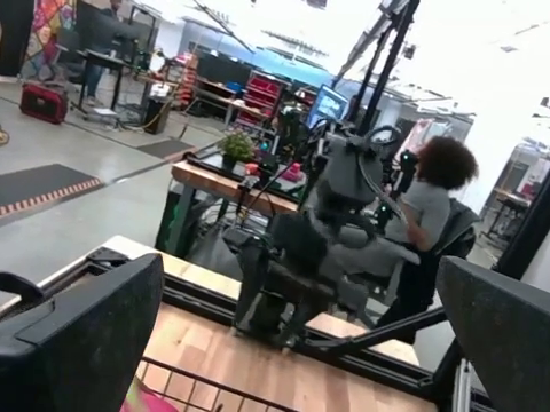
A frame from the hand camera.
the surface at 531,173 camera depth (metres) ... 4.54
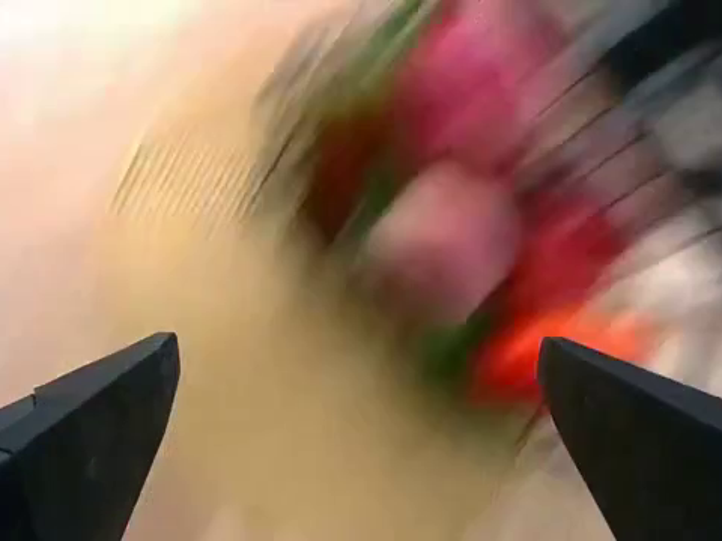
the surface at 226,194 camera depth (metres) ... 0.36
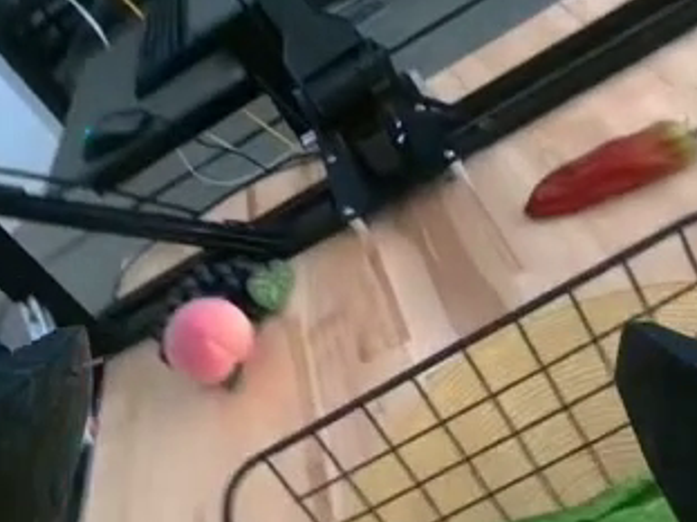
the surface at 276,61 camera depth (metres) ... 1.00
